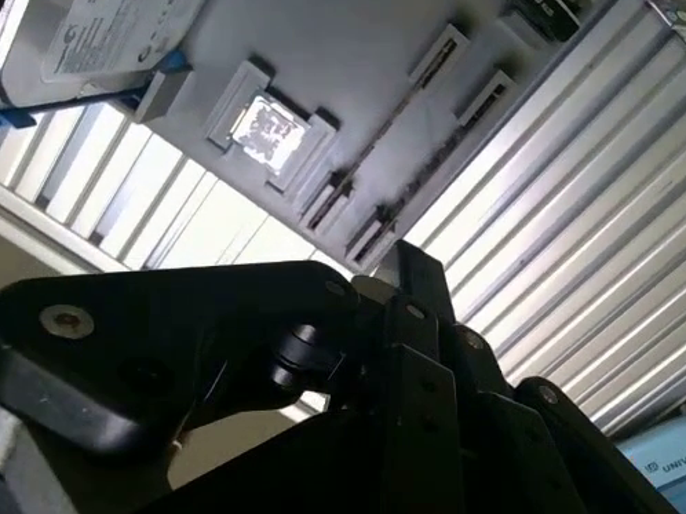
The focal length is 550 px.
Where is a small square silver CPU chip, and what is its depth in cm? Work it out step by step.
Pixel: (267, 131)
Endpoints: (243, 114), (295, 151)
Apparent size = √((295 - 243)² + (151 - 114)²) = 64 px
Actual size ≈ 3.6 cm
Distance = focal length · actual size / apparent size = 550 · 3.6 / 64 = 30.9 cm
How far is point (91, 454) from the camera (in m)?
0.066
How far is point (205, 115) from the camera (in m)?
0.325
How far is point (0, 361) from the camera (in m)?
0.065
